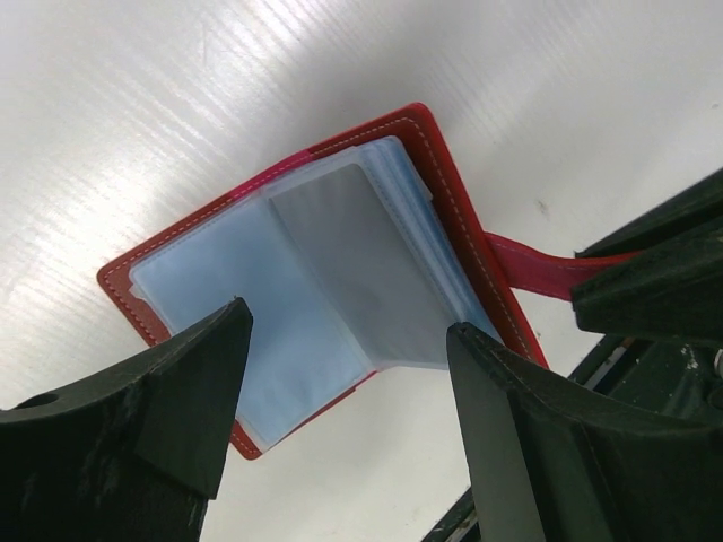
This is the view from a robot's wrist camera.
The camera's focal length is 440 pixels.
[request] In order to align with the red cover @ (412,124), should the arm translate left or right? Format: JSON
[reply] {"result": "right"}
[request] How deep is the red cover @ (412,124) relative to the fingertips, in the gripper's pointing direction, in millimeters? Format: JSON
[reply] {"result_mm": 18}
